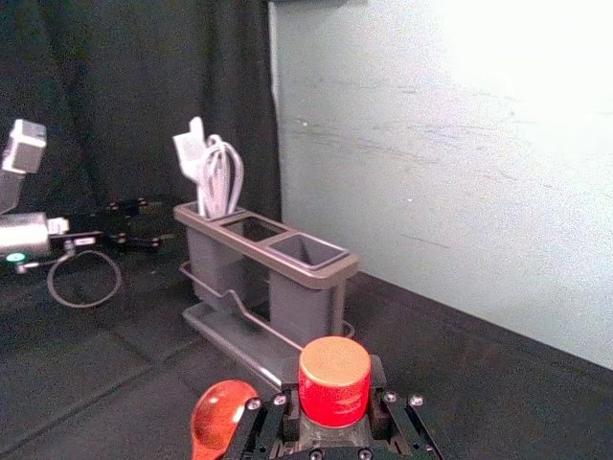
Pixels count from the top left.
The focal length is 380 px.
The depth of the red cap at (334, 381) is 12 cm.
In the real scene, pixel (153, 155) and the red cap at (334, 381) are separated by 95 cm, point to point.
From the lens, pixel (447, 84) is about 74 cm away.
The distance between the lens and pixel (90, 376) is 41 cm.
